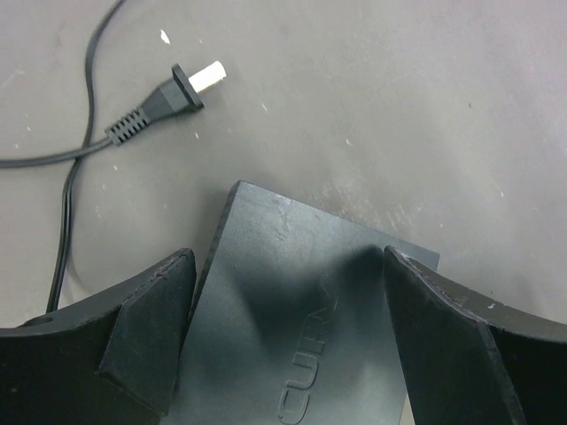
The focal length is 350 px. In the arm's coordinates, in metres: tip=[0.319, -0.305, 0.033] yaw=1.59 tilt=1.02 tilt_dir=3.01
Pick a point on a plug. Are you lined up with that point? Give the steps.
Plug: pixel (174, 97)
Where the gripper would land if lowered straight down: (290, 257)
Error right in the image ~ -0.051 m
Error up in the image ~ 0.065 m
Image right, in the arm's axes = (cos(yaw), sin(yaw)) = (cos(1.59), sin(1.59)) = (-0.019, 1.000)
Image up, in the arm's axes = (-sin(yaw), cos(yaw)) = (-1.000, -0.019)
Move = error right * image right + error up * image up = -0.051 * (-0.019, 1.000) + 0.065 * (-1.000, -0.019) = (-0.064, -0.052) m
Target = tip + move = (0.319, -0.305) + (-0.064, -0.052) = (0.255, -0.357) m
Distance to move = sqrt((-0.064)**2 + (-0.052)**2) = 0.082 m
Lined up (within 0.02 m)? 0.082 >= 0.02, so no
